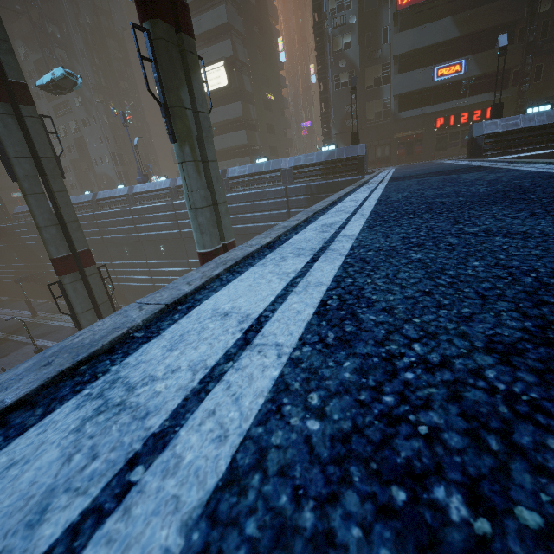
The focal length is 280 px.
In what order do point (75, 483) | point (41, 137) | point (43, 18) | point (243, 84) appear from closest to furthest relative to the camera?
1. point (75, 483)
2. point (41, 137)
3. point (243, 84)
4. point (43, 18)

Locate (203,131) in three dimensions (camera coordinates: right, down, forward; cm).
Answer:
(-298, -594, 1127)

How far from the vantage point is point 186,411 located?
31.9 inches

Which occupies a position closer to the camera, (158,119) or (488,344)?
(488,344)

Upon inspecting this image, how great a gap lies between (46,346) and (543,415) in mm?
37320

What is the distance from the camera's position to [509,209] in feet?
8.70

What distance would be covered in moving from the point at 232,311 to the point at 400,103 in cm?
3127

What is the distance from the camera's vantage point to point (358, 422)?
0.69 m

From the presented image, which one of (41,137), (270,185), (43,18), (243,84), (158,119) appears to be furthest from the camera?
(158,119)

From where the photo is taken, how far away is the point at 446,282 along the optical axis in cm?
136

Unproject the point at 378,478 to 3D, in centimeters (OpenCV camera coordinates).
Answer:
(21, 41, 56)

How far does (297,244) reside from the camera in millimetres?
2551

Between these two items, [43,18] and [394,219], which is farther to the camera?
[43,18]

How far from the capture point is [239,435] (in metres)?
0.71

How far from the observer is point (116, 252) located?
109 ft

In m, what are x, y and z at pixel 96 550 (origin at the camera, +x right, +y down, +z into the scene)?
(-0.34, 0.51, 0.52)

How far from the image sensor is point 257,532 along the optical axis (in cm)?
51

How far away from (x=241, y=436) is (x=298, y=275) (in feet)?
3.78

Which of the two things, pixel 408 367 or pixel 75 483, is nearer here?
pixel 75 483

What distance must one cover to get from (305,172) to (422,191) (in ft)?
60.1

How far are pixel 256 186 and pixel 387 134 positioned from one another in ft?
52.6

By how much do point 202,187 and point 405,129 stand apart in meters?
26.1

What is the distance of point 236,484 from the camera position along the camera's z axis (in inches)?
23.3
